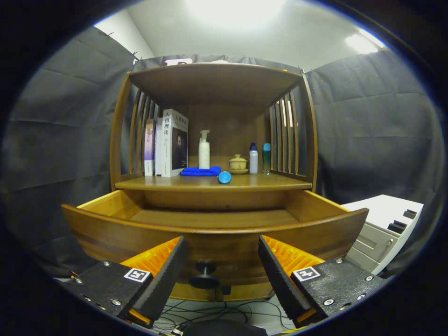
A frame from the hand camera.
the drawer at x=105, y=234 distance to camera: 145 millimetres
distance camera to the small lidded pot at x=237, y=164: 565 millimetres
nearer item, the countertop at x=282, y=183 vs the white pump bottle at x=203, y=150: the countertop
